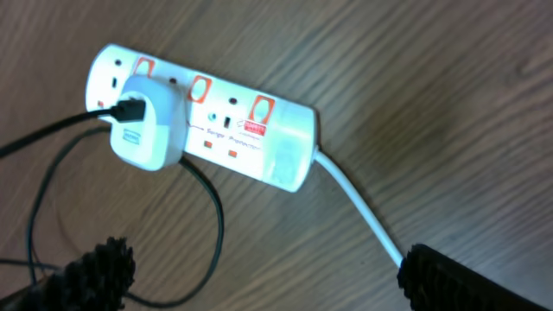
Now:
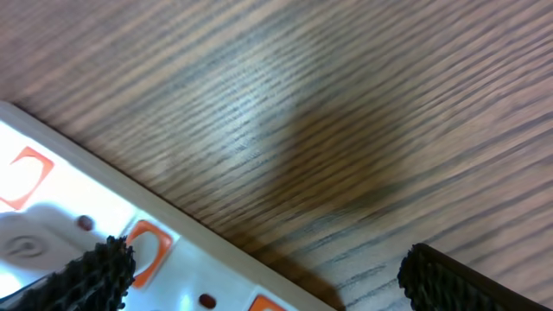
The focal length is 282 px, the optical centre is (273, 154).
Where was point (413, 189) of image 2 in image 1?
[330, 27]
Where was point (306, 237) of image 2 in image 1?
[281, 71]
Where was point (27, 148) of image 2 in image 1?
[141, 57]
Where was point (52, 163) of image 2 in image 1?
[154, 62]
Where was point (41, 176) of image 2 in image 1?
[149, 67]
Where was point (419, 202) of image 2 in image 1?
[335, 34]
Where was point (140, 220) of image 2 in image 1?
[196, 75]
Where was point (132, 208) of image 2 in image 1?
[192, 71]
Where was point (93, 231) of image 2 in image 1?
[177, 84]
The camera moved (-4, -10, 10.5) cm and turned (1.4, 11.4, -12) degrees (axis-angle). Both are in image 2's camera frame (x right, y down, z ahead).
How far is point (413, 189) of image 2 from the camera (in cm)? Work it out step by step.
Same point in image 1: (330, 27)
Lens distortion: small
Without the rotation = (330, 27) rotated by (-1.4, -11.4, 12) degrees = (297, 47)
Shift in y = 47 - 189 = -142 px
Pixels from centre = 47 - 154 = -107 px
Depth = (focal length · move down - pixels from centre · move ahead) / shift = (282 · (-10) - (-107) · 10.5) / (-142) = (-2820 - (-1123.5)) / (-142) = -1696.5 / (-142) = 11.9 cm
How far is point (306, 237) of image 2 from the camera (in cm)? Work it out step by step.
Same point in image 1: (281, 71)
Lens distortion: small
Without the rotation = (281, 71) rotated by (-1.4, -11.4, 12) degrees = (242, 75)
Shift in y = 75 - 237 = -162 px
Pixels from centre = 75 - 154 = -79 px
Depth = (focal length · move down - pixels from centre · move ahead) / shift = (282 · (-10) - (-79) · 10.5) / (-162) = (-2820 - (-829.5)) / (-162) = -1990.5 / (-162) = 12.3 cm
